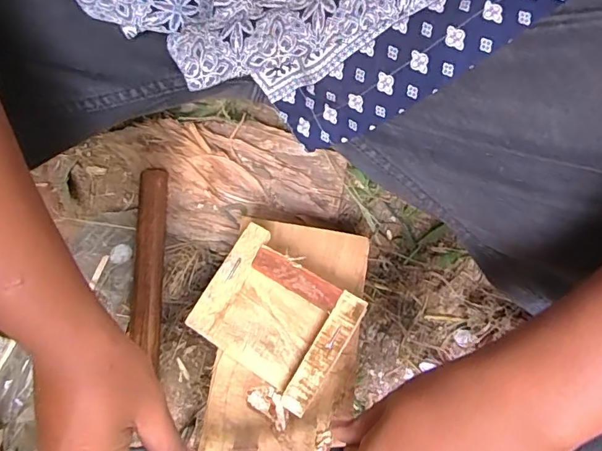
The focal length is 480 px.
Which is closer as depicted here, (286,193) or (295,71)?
(295,71)

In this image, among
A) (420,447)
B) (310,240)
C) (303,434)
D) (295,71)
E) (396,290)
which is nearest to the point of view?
(420,447)

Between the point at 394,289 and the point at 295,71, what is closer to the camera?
the point at 295,71

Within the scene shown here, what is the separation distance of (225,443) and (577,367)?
10.58 inches

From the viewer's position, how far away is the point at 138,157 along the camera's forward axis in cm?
50.7

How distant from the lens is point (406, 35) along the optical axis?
28.8 centimetres

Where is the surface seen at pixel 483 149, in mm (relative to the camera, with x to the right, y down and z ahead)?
(114, -47, 300)

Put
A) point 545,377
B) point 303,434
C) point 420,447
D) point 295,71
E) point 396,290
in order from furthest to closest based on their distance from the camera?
point 396,290, point 303,434, point 295,71, point 420,447, point 545,377

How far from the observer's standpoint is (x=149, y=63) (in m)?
0.319

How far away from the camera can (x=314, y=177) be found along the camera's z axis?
500 mm

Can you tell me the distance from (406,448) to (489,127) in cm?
19.5

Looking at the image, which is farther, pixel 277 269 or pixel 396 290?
pixel 396 290

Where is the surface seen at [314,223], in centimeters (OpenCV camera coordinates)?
(1.4, -0.2, 49.3)

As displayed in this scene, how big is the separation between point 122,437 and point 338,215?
28.7 cm

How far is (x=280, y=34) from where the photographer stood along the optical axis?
274 mm

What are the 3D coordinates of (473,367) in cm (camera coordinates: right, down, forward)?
(9.2, 7.6, 25.6)

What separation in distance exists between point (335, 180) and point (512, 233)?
0.221m

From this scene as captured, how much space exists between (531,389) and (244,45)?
0.236 metres

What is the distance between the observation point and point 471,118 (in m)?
0.298

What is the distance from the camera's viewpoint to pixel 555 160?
0.281m

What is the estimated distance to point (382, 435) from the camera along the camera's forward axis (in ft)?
0.913

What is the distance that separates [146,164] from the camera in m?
0.504

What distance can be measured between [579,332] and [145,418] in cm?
25.5
